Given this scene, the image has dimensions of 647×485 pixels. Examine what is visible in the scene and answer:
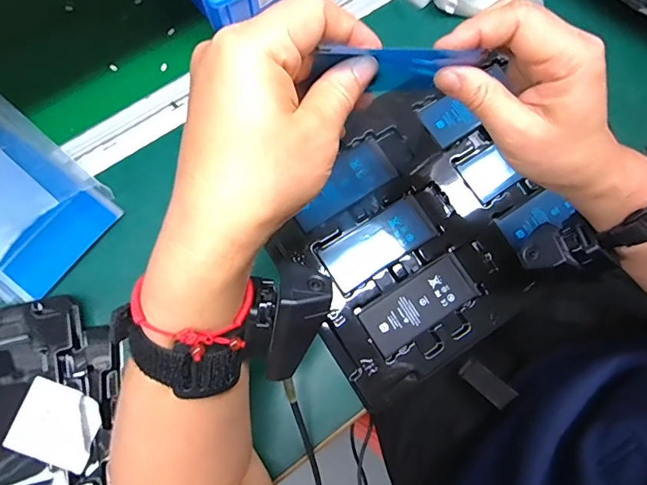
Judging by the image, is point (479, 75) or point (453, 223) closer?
point (479, 75)

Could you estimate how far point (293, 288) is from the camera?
0.759ft

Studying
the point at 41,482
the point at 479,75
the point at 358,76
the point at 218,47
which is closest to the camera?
the point at 218,47

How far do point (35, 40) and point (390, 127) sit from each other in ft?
1.120

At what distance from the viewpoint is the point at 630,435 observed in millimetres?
252

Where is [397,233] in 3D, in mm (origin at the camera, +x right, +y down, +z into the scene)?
(65, -8, 381)

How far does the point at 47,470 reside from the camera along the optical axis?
321 mm

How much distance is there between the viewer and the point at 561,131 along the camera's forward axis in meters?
0.227

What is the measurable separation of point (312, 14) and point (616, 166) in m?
0.193

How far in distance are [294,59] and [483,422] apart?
417 millimetres

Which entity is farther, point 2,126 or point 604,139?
point 2,126

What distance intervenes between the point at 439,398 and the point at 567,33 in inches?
14.48

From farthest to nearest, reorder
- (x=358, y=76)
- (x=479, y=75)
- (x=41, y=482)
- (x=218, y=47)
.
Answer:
(x=41, y=482) → (x=479, y=75) → (x=358, y=76) → (x=218, y=47)

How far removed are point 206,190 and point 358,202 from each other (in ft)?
0.752

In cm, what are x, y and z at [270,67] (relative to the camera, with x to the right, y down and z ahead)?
(-2.0, -6.7, 16.9)

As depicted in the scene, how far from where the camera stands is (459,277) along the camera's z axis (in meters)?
0.374

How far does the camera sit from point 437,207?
0.388 metres

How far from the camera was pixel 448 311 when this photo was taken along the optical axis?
36.5 centimetres

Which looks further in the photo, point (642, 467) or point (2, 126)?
point (2, 126)

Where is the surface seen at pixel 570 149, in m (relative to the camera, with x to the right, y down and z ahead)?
(0.134, -0.050, 0.231)

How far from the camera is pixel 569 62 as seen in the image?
0.695 feet

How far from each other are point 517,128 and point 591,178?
54 millimetres

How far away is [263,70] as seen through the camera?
167 millimetres
